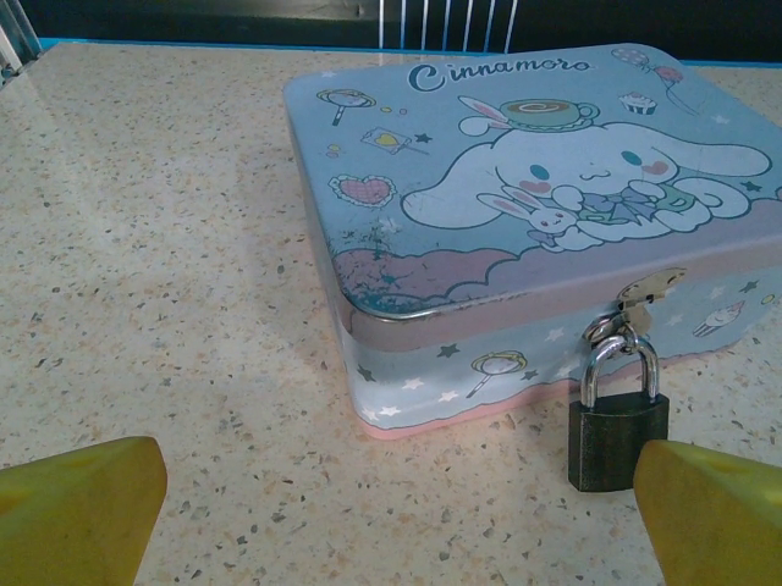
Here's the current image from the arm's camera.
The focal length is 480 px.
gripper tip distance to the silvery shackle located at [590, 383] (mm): 83
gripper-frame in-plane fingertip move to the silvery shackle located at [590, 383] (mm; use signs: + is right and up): (61, -21)
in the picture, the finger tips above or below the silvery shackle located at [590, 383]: below
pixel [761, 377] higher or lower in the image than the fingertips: higher
